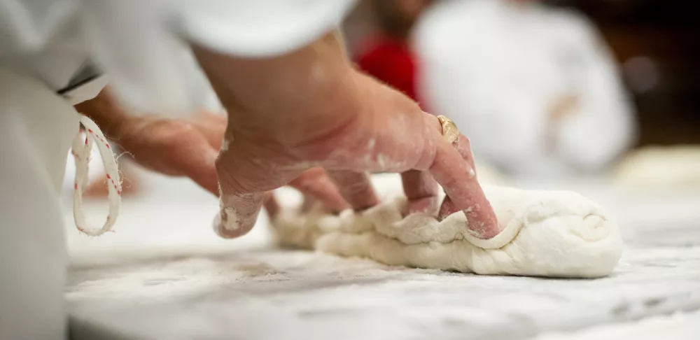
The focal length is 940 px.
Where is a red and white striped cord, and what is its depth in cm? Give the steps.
Position in the image: (83, 178)
Endpoints: (89, 118), (100, 234)
Size in pixels = sqrt((100 - 89)**2 + (234 - 118)**2) = 117 px
Real size ~ 8.6 cm
Depth = focal length * real size / size in pixels = 940 * 8.6 / 117 = 69.1 cm
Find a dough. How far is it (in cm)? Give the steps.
Position in the image: (451, 244)
Endpoints: (275, 227), (619, 238)
Size in pixels = sqrt((619 - 275)**2 + (238 - 227)**2) = 344 px
Real size ~ 24.7 cm
Depth = focal length * real size / size in pixels = 940 * 24.7 / 344 = 67.5 cm
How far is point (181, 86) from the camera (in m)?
0.560
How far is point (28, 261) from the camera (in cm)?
59.3
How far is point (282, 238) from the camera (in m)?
0.923
